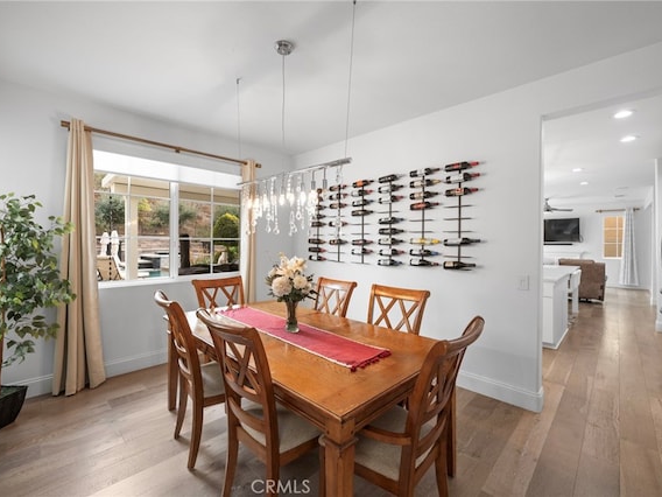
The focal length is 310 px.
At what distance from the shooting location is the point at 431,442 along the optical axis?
1.37 meters

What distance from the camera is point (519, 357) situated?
2.58 m

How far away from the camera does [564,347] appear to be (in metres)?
3.96

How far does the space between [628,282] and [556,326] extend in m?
7.37

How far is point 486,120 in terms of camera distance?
9.06 ft

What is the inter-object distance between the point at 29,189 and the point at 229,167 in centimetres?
185

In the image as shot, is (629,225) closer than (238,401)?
No

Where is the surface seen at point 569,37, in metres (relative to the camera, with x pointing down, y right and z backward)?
(-1.35, 1.53, -1.97)

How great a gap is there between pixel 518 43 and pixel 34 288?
12.6 ft

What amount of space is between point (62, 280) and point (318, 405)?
8.58 feet

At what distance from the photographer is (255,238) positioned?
416 cm

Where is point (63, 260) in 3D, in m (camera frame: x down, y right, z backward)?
(0.11, -2.34, -2.78)

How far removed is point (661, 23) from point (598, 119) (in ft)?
5.25

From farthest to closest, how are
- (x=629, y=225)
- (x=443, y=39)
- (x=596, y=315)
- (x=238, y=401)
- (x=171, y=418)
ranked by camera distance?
(x=629, y=225) > (x=596, y=315) > (x=171, y=418) > (x=443, y=39) > (x=238, y=401)

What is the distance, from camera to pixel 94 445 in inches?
82.9

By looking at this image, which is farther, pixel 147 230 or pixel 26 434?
pixel 147 230

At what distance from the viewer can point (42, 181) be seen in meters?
2.78

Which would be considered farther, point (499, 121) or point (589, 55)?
point (499, 121)

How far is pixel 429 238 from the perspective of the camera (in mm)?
3155

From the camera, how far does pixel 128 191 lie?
3399 millimetres

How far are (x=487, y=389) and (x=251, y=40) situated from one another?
10.9ft

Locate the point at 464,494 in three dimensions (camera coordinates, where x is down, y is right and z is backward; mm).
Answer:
(1333, 726, -1678)

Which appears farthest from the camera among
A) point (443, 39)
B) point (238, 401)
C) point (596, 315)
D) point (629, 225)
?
point (629, 225)
